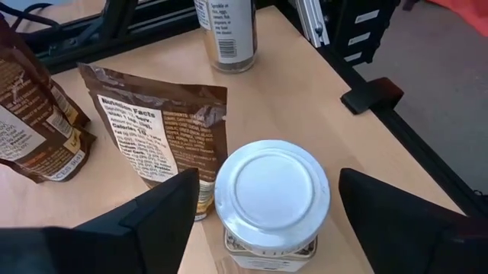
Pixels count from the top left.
Query: Sighting down the gripper, is the brown pouch seen at (165, 137) within 2 cm of that line? (Y/N)
Result: N
Query: What is the projected distance from the fingertips to the brown pouch seen at (165, 137) along the approach direction? Answer in a sentence.
Result: The approach depth from the fingertips to the brown pouch seen at (165, 137) is about 2.9 cm.
Query: How far am I from the white-capped jar seen at (272, 193), measured at the fingertips? Reply in plain English.
Result: Distance from the fingertips to the white-capped jar seen at (272, 193): 1.7 cm.
